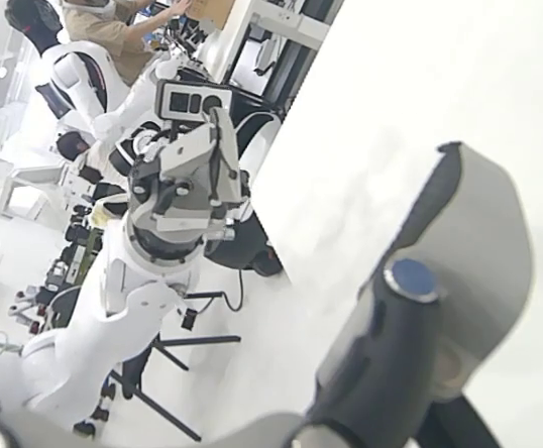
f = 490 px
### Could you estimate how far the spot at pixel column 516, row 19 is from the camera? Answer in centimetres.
That's 33.8 centimetres.

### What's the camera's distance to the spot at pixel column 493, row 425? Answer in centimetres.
Approximately 27.8 centimetres.

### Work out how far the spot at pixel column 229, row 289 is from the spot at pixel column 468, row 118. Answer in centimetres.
Roughly 252.5 centimetres in a straight line.

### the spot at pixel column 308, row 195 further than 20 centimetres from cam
yep

